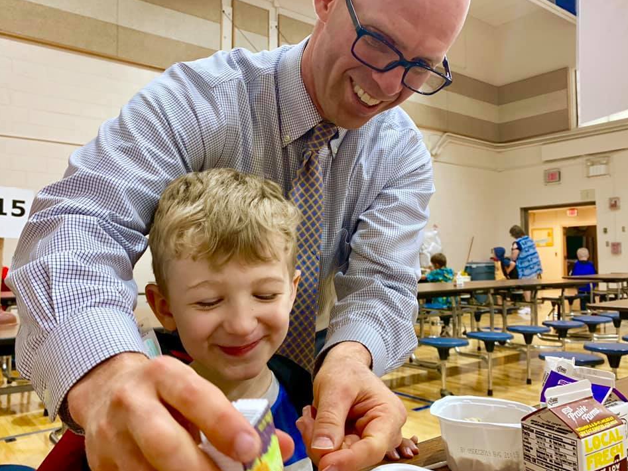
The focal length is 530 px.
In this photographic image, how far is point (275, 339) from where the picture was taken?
839mm

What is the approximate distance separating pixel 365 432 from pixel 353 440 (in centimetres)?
2

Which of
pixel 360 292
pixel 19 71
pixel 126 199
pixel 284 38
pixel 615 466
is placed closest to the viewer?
pixel 615 466

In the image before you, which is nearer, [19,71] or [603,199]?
[19,71]

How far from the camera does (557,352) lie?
3538 mm

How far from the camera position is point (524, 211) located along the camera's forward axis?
1216 centimetres

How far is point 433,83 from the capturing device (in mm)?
9829

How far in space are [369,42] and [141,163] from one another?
0.43 meters

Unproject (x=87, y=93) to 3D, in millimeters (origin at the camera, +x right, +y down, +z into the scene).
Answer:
(-2907, -1814, 6780)

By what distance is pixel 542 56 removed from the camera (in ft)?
37.6

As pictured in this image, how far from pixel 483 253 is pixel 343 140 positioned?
1144cm

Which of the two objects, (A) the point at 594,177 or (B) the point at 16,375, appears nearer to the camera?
(B) the point at 16,375

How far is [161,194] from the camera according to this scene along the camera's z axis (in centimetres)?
84

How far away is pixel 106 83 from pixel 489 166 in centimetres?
856

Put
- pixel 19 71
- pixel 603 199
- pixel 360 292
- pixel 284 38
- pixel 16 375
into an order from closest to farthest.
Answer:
pixel 360 292 < pixel 16 375 < pixel 19 71 < pixel 284 38 < pixel 603 199

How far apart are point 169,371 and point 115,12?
765 centimetres

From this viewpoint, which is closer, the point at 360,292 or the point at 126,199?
the point at 126,199

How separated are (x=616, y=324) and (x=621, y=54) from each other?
201 inches

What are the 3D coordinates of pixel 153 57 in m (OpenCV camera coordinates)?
(-2.21, -2.45, 7.27)

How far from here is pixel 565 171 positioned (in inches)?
444

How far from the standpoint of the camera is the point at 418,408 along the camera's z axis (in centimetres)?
389

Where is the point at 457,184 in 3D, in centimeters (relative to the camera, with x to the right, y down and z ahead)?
(312, -110, 1146)

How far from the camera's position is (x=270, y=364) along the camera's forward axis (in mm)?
1021
